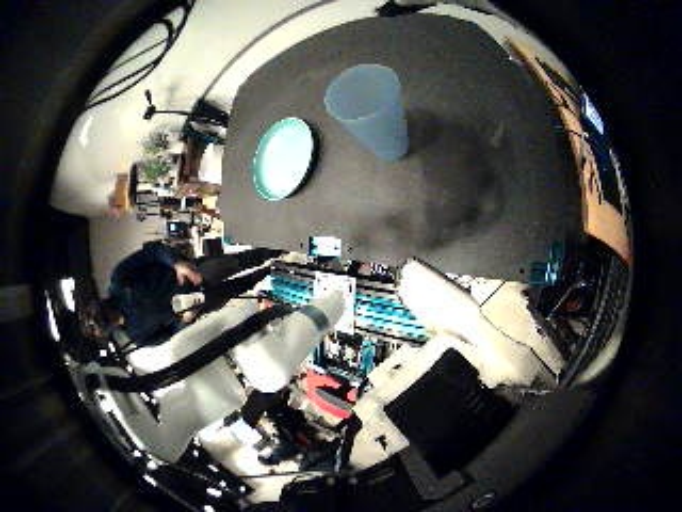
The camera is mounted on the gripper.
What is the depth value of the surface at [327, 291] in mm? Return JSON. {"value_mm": 510}
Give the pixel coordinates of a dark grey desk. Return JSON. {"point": [469, 203]}
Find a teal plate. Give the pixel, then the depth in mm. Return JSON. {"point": [284, 158], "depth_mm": 441}
